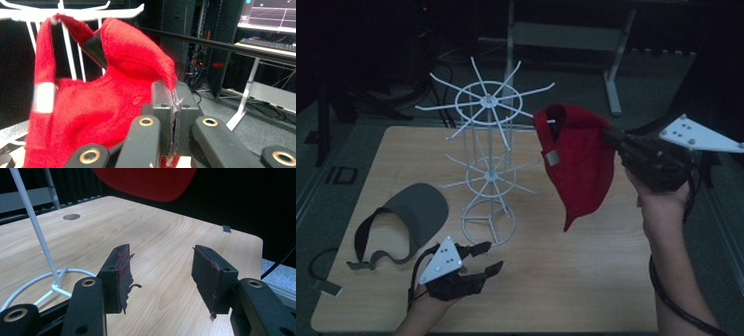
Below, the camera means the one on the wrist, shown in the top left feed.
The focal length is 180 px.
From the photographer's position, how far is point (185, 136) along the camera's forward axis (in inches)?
3.23

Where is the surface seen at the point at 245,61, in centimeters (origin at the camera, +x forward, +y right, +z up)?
(191.0, 107.6, 24.9)

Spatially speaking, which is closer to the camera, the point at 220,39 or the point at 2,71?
the point at 2,71

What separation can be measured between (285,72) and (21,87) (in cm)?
223.6

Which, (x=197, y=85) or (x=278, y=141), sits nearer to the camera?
(x=278, y=141)

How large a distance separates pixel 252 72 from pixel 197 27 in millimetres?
845

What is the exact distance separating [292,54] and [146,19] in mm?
1162

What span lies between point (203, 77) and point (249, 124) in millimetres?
779

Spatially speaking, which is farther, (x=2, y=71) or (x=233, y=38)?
(x=233, y=38)

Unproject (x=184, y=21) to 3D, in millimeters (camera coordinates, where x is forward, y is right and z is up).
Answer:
(1553, 322, 550)

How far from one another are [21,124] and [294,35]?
85.95 inches

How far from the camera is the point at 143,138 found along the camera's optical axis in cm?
6.2

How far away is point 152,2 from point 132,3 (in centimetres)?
31.4

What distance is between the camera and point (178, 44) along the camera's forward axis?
157.5 centimetres

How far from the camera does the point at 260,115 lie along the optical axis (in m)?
1.742

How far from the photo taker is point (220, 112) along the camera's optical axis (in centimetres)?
176.9

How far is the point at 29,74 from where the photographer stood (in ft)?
4.017

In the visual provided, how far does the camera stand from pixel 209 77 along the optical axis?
6.908 feet

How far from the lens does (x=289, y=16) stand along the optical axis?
121.9cm

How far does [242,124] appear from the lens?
5.282 feet

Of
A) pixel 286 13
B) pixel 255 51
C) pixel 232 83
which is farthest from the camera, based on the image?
pixel 232 83

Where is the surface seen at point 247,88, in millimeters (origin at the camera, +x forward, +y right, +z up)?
(1555, 900, -44)

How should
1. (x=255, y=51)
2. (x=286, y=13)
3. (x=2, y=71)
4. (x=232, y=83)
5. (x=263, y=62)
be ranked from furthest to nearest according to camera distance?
1. (x=232, y=83)
2. (x=263, y=62)
3. (x=286, y=13)
4. (x=2, y=71)
5. (x=255, y=51)
